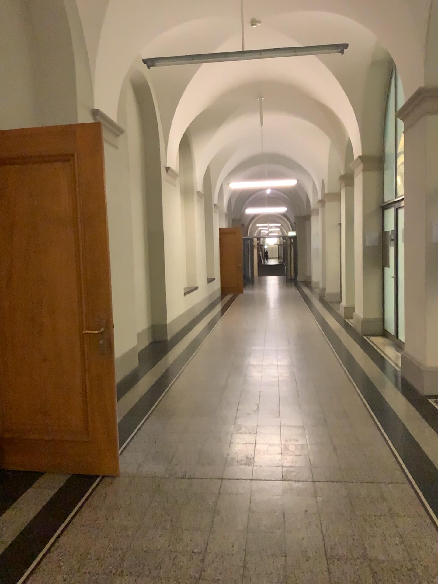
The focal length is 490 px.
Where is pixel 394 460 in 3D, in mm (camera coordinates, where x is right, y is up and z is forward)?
(1229, -1199, 3434)

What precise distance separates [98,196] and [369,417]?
2925 millimetres

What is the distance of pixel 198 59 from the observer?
3805mm

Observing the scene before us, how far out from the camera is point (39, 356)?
3.38 meters

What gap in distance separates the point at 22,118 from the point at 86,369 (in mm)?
2632

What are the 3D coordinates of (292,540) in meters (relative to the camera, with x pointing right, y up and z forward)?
(0.37, -1.30, 2.54)

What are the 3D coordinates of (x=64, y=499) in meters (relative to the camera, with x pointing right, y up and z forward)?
(-0.96, -1.29, 3.01)

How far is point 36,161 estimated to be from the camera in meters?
3.27

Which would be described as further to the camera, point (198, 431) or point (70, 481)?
point (198, 431)

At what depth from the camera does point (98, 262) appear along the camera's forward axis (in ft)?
10.6

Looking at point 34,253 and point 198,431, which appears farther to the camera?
point 198,431

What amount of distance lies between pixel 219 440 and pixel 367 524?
1.48 m

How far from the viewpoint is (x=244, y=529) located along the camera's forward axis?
2652mm

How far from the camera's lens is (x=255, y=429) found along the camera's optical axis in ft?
13.5

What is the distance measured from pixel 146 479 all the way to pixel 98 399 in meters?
0.62

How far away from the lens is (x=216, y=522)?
272 cm

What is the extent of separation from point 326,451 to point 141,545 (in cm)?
161

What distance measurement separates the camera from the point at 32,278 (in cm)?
334

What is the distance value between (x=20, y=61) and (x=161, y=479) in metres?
3.87

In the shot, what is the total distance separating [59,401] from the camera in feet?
11.1
